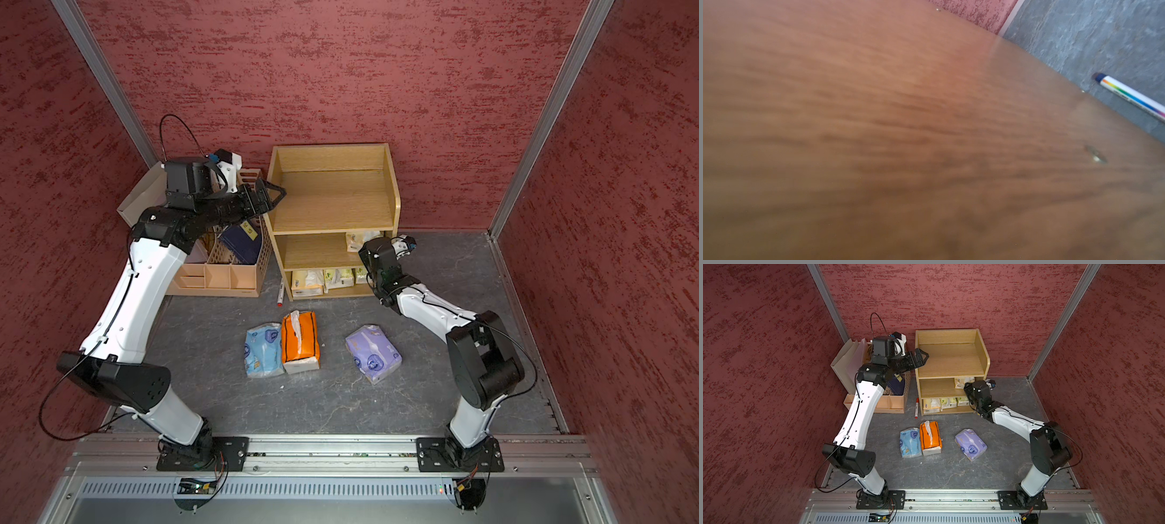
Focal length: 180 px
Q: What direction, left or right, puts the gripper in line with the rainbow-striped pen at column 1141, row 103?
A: The answer is right.
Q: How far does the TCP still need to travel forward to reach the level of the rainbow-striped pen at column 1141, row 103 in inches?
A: I'd say 3.6 inches.
